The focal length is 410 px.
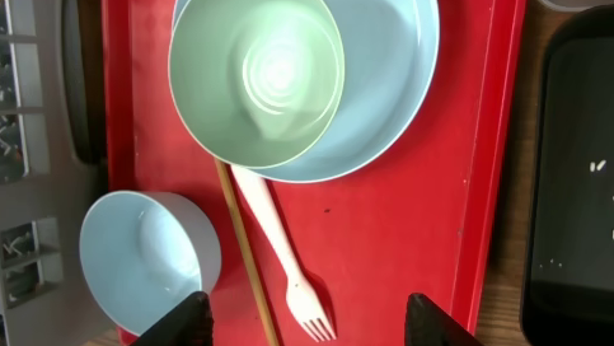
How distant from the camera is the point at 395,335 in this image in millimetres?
299

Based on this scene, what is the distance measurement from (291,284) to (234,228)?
0.062 m

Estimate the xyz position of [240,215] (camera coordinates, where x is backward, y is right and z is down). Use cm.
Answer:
(-32.3, -5.1, 3.3)

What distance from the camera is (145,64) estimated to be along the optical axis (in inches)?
13.03

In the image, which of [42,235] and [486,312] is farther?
[42,235]

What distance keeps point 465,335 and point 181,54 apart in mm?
247

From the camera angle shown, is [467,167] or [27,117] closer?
[467,167]

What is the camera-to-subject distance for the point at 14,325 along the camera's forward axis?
1.021 feet

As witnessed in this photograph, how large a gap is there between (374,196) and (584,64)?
14.4 centimetres

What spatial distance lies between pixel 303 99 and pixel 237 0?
7.7 centimetres

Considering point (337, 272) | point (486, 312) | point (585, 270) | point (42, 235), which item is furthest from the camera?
point (42, 235)

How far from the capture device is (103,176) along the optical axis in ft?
1.197

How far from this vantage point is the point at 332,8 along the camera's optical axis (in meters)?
0.264

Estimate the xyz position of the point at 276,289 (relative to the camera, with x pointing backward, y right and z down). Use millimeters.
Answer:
(-327, -24, 91)

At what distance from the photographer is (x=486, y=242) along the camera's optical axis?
0.250 metres

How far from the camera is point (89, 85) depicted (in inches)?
13.61

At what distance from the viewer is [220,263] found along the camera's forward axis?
33.5cm

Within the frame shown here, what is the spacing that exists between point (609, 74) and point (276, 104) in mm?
200

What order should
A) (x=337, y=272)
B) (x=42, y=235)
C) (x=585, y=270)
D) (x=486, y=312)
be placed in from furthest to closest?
(x=42, y=235) → (x=337, y=272) → (x=486, y=312) → (x=585, y=270)

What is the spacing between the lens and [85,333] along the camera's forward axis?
371 millimetres

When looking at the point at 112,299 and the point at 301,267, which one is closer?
the point at 301,267

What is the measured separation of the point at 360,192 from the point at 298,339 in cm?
13.3

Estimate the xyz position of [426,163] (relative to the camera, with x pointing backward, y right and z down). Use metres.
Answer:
(-0.266, 0.077, -0.006)
